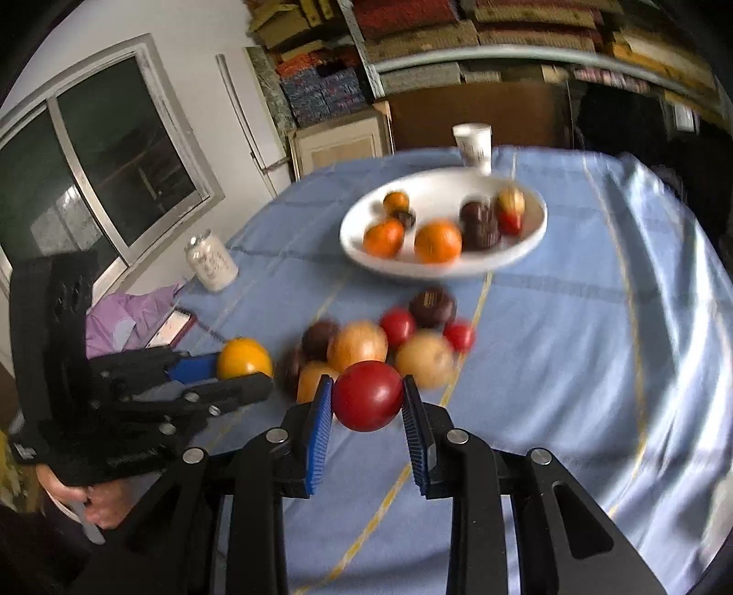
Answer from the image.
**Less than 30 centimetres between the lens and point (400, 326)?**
yep

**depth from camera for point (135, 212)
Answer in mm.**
947

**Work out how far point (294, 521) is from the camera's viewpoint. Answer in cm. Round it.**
15

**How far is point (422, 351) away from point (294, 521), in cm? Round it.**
15

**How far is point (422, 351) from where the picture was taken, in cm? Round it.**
19

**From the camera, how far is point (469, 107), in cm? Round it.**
96

